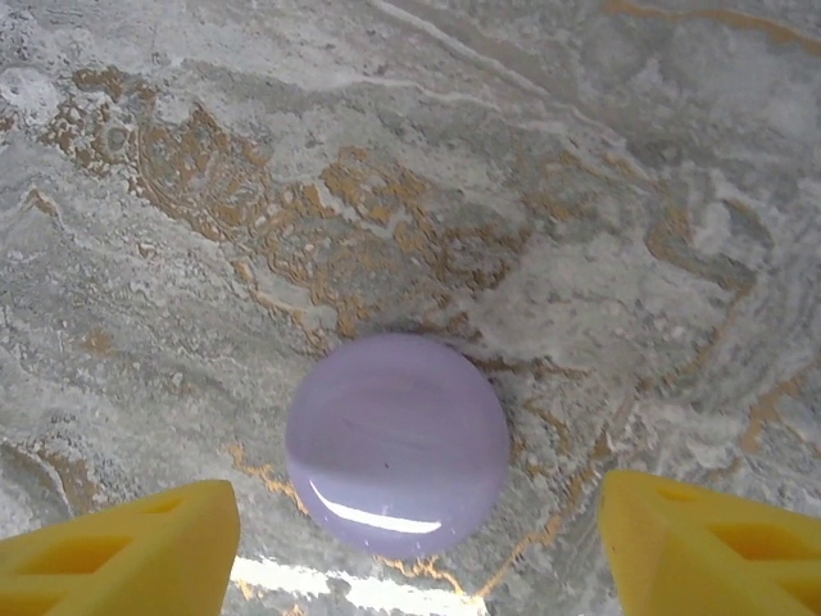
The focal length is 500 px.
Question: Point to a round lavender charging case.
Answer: (399, 443)

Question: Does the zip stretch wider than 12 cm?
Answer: No zip visible.

